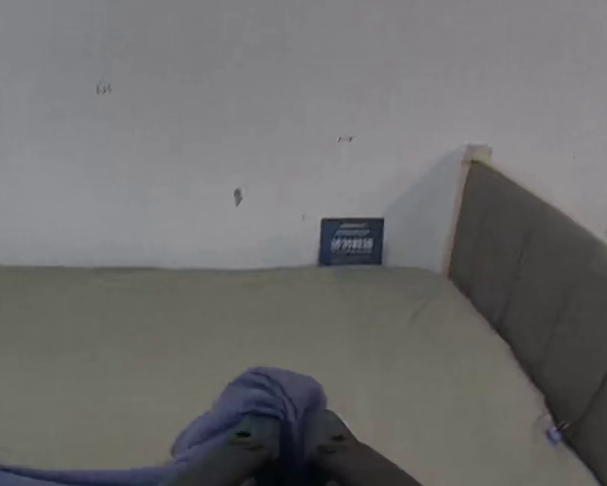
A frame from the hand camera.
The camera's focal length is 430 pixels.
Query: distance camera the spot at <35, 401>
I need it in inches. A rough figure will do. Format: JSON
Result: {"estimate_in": 25}
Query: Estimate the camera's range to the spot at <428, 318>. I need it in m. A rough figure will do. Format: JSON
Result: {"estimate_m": 0.91}
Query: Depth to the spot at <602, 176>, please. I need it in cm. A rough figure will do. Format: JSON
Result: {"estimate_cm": 117}
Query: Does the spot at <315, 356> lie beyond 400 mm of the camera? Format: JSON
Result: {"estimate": true}
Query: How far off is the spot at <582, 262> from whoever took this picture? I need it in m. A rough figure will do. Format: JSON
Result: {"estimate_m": 0.60}
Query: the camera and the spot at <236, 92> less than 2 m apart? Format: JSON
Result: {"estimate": true}
